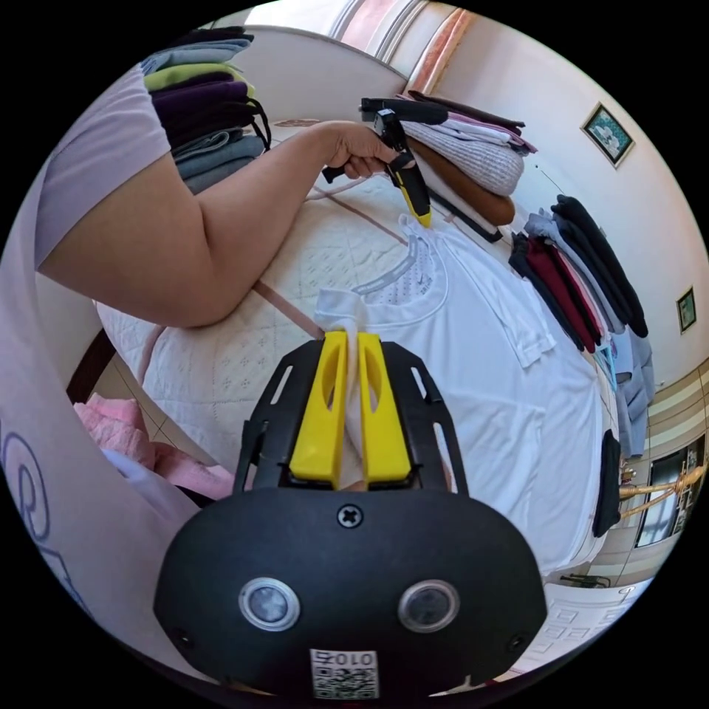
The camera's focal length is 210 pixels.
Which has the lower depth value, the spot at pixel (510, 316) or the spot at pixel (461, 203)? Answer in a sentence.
The spot at pixel (510, 316) is nearer.
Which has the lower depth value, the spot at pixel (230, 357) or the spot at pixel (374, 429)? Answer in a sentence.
The spot at pixel (374, 429) is nearer.
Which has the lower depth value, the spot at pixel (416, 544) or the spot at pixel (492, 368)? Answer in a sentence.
The spot at pixel (416, 544) is nearer.
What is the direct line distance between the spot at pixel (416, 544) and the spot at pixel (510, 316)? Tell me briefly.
About 41 cm, straight-line.
